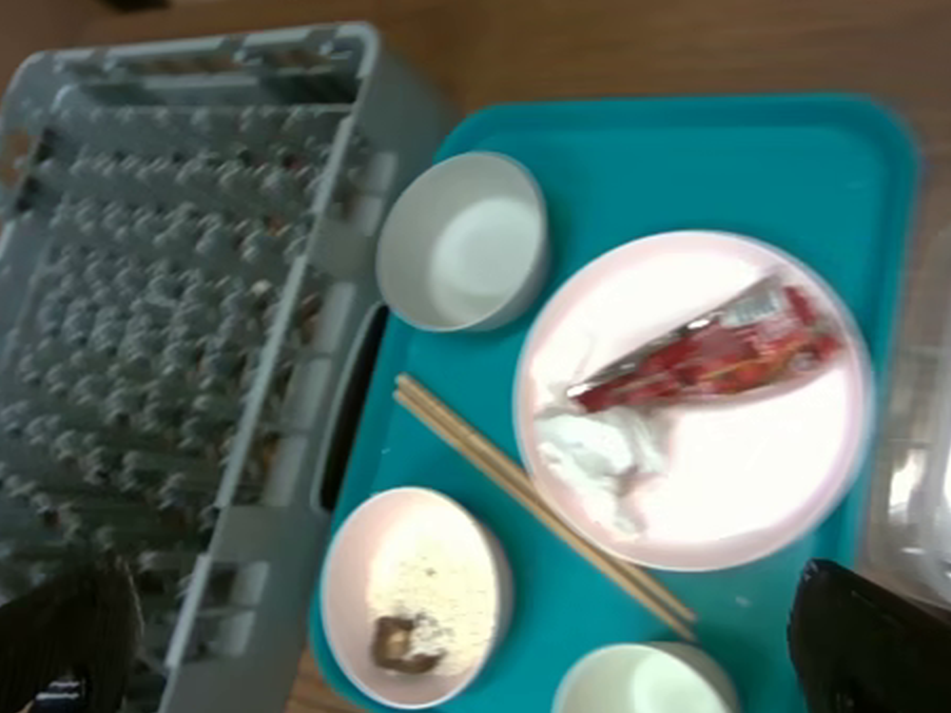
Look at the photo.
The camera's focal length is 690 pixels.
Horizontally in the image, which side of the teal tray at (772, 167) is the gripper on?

left

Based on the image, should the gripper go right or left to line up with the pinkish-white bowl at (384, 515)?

left

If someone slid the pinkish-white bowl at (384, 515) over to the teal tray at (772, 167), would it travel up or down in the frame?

up

